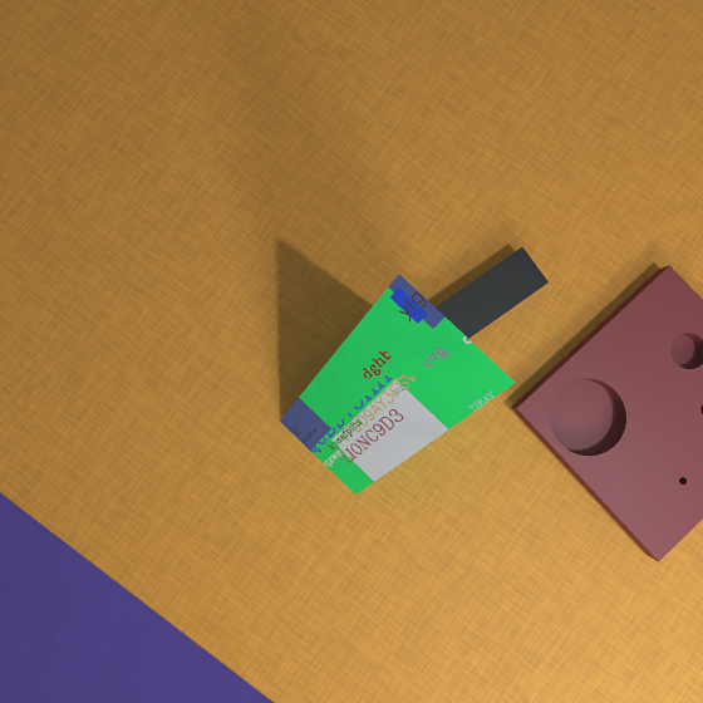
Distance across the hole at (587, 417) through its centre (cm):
4.8 cm
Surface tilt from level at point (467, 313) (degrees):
0°
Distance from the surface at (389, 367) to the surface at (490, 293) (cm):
11.1 cm
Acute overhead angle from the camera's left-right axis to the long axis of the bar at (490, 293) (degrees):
35°
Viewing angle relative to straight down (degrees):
4°
